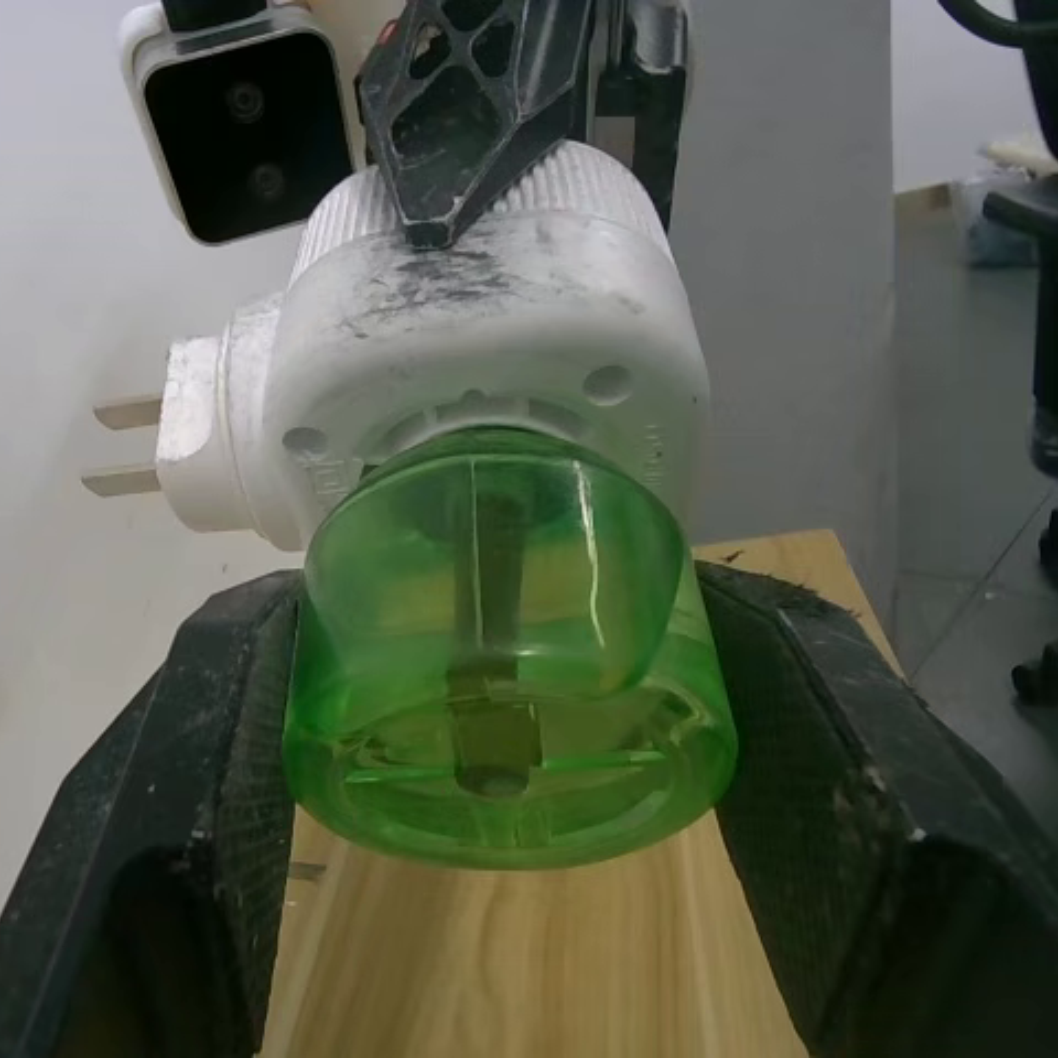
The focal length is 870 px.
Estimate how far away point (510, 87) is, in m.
0.100
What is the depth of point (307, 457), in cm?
9.9
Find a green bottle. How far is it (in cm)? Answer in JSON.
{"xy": [508, 699], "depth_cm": 7.4}
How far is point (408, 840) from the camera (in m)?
0.087
